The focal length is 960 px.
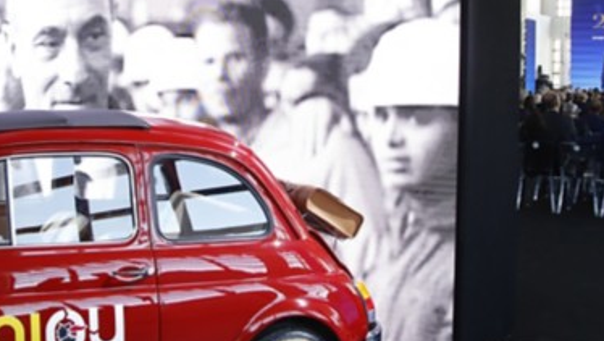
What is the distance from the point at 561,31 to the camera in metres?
35.0

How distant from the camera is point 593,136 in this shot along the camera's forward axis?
435 inches

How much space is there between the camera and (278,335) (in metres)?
3.63

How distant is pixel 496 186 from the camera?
17.1 feet

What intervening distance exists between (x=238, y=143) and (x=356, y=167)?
5.04ft

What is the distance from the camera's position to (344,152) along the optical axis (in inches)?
204

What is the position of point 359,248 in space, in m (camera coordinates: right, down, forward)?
(0.30, 0.42, 5.18)

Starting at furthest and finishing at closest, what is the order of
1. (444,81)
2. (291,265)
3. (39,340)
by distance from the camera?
1. (444,81)
2. (291,265)
3. (39,340)

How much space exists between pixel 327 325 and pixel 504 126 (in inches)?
80.2

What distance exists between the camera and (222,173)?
3.62 m

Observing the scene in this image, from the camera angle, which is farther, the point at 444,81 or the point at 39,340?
the point at 444,81

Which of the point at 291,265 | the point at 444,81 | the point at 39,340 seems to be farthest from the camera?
the point at 444,81

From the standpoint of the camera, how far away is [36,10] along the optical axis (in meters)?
6.26

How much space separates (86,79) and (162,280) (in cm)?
296

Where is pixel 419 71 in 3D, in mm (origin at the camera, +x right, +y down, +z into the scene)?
(596, -504, 4947)

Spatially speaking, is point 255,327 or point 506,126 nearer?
point 255,327

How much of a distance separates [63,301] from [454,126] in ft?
7.87

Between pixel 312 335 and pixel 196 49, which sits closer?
pixel 312 335

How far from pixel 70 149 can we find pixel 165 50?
244cm

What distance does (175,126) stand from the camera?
3.63 metres

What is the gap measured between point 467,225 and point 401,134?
1.88 feet

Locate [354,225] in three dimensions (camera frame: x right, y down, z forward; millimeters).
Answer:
(230, 243, 4272)

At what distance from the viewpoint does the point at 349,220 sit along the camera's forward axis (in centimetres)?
423
